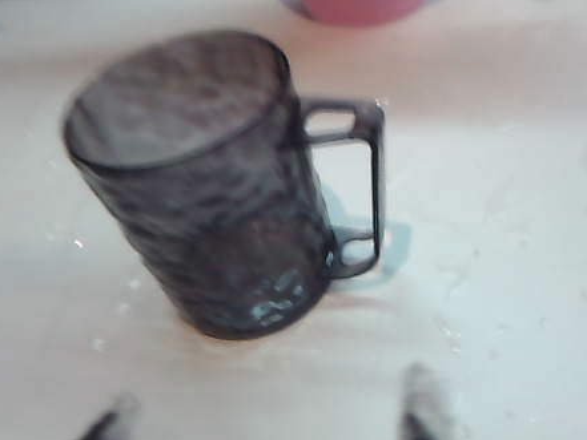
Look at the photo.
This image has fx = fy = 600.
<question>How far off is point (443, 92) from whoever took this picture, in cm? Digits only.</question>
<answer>32.7</answer>
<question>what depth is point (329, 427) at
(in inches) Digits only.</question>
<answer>8.4</answer>
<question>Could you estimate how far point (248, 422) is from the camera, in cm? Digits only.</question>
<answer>22.2</answer>
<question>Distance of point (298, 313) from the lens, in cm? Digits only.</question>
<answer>24.2</answer>
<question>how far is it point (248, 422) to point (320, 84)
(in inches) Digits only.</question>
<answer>8.2</answer>
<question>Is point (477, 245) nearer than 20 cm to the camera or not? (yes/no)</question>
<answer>no</answer>
